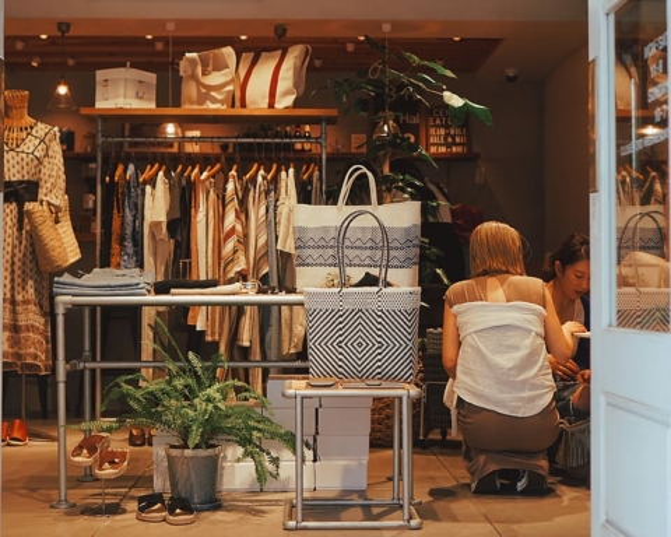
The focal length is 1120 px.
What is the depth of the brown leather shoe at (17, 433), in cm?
627.7
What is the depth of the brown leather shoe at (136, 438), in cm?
617.6
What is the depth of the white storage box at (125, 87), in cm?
633.6
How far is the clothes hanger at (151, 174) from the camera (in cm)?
662.5
